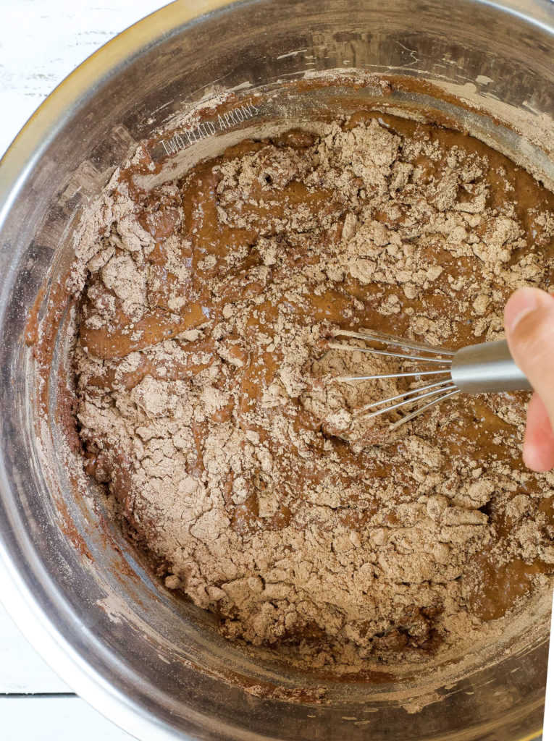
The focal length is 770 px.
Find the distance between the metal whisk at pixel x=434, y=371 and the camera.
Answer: 28.4 cm
